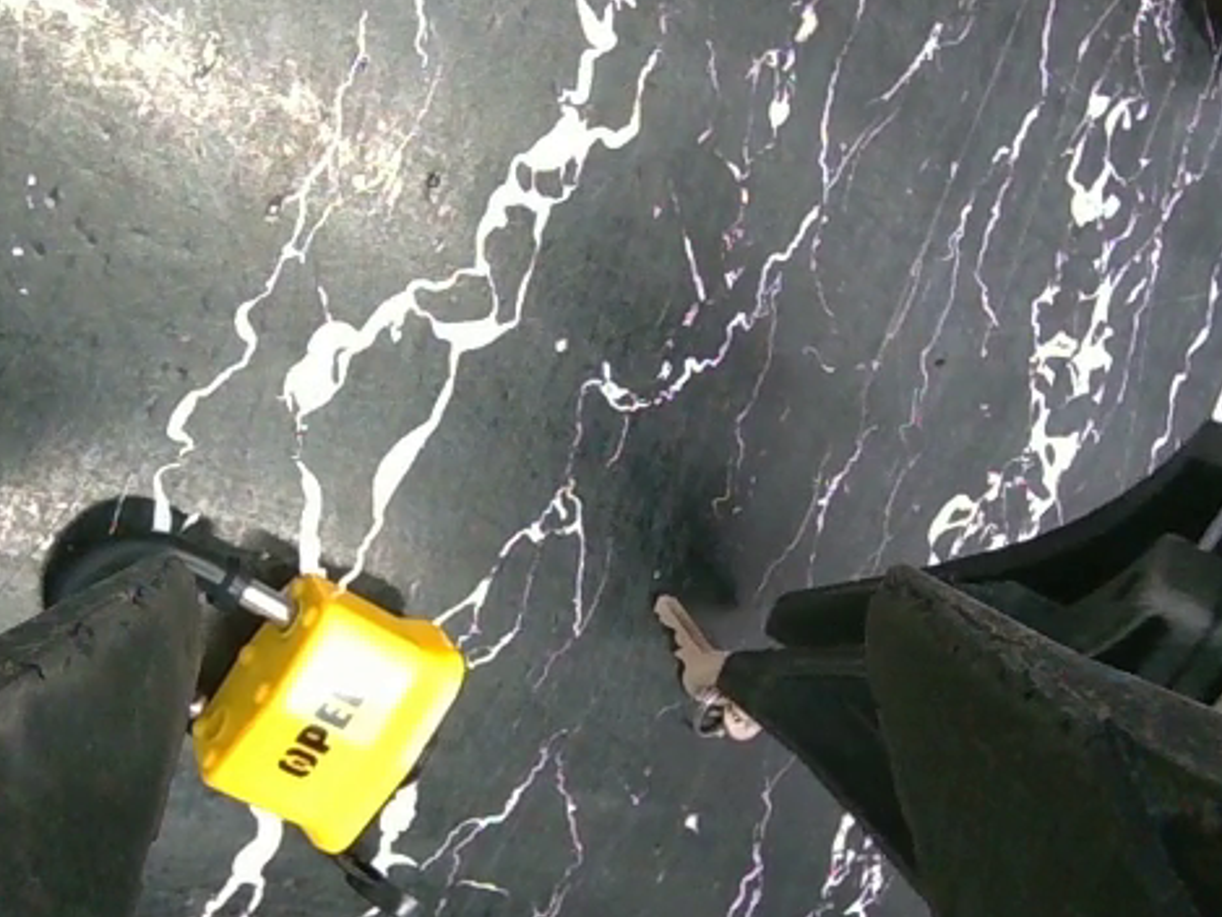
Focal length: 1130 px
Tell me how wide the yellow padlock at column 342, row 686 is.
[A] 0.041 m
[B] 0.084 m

A

